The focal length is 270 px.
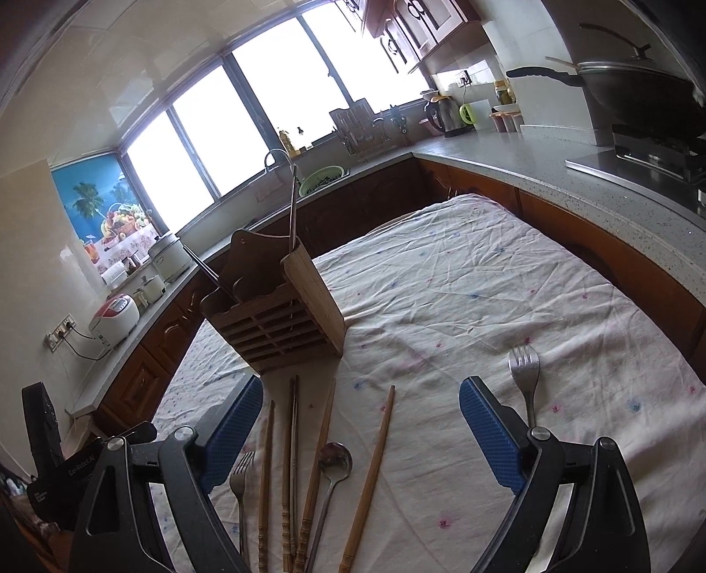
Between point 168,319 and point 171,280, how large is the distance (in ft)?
1.834

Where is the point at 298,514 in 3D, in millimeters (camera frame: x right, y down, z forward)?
(-54, 187, 182)

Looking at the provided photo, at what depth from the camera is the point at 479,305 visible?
288 millimetres

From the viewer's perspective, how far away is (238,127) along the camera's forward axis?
1.676 meters

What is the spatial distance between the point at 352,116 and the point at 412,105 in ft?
1.507

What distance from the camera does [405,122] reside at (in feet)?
4.589

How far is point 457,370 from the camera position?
23.9cm

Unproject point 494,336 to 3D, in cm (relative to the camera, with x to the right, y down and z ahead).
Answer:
(13.4, 3.3, 24.5)

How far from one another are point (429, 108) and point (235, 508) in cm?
164.2

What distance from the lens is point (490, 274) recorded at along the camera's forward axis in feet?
1.045

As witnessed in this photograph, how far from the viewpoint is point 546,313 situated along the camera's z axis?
9.04 inches

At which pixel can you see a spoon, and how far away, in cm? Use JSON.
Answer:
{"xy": [335, 462], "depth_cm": 19.9}

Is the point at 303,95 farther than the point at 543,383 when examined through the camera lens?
Yes

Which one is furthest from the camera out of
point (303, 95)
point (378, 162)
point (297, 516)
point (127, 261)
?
point (303, 95)

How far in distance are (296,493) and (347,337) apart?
208 millimetres

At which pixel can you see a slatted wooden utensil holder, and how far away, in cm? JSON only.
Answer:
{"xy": [277, 303], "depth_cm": 29.1}

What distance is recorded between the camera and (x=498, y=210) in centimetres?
44.4

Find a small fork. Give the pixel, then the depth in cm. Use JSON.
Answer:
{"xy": [240, 480], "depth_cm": 22.7}

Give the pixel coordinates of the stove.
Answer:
(655, 160)

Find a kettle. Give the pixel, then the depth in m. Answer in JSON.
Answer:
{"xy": [443, 115], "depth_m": 1.135}

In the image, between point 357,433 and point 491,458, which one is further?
point 357,433

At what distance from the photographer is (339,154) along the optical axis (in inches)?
64.90
